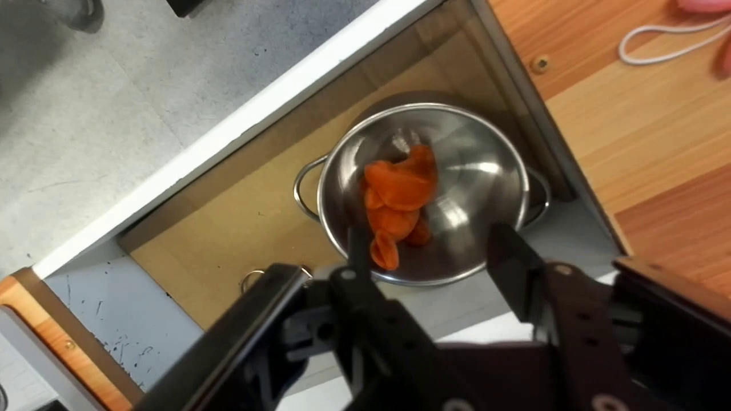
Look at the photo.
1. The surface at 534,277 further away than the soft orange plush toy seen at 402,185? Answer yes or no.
no
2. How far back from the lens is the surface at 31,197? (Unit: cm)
~101.7cm
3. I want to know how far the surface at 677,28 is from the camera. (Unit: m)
~0.155m
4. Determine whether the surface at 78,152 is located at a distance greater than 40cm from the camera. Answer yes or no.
yes
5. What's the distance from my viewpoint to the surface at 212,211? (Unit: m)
~0.327m
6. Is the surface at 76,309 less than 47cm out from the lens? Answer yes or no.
yes
